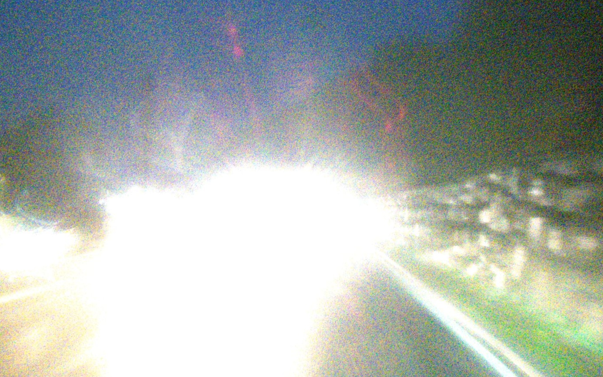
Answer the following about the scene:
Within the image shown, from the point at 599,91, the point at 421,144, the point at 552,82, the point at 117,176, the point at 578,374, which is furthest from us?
the point at 117,176

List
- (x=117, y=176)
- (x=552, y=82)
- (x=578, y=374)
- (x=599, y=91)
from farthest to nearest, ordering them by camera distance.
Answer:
(x=117, y=176), (x=552, y=82), (x=599, y=91), (x=578, y=374)

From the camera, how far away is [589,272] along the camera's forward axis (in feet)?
27.1

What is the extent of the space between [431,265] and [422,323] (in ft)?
28.3

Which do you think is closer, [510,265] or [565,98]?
[510,265]

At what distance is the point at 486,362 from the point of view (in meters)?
7.28

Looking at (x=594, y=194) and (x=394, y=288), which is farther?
(x=394, y=288)

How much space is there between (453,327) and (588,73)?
38.8ft

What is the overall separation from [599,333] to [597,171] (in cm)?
202

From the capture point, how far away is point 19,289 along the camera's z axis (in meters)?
14.1

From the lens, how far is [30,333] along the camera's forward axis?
9.40 m

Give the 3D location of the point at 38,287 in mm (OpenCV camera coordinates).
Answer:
(-5315, 1917, 14781)

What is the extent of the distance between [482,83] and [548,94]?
14632 mm

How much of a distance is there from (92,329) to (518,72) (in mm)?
24710

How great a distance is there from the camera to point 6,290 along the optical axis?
13.7 meters

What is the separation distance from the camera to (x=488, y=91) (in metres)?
32.7

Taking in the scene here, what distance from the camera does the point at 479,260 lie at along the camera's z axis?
14.4 metres

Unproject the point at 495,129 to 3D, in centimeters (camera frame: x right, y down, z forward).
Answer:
(857, -247, 3084)

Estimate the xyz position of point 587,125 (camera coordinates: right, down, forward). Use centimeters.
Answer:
(800, -169, 1941)

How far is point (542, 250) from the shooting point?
9832 millimetres

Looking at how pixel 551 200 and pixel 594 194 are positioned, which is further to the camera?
pixel 551 200

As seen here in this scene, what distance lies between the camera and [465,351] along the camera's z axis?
787 cm

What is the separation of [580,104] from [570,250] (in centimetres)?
1175
